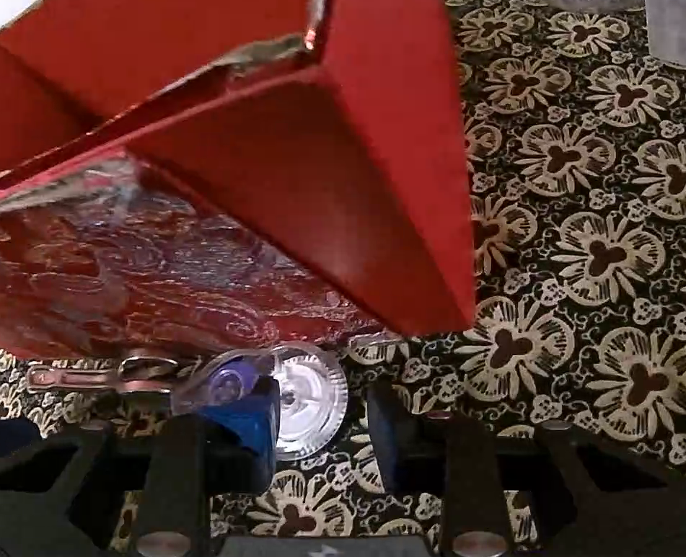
depth gap the surface at (x=366, y=512) vs the surface at (x=411, y=108) = 2.8 cm.
dist the surface at (x=168, y=404) to the surface at (x=411, y=108) = 17.0 cm.
measured distance the surface at (x=625, y=82) to the surface at (x=485, y=6) = 10.5 cm.
viewer distance to the surface at (x=485, y=6) = 27.6 cm.
distance from camera to the surface at (x=29, y=202) = 13.3 cm.
the surface at (x=625, y=82) camera distance = 21.3 cm.
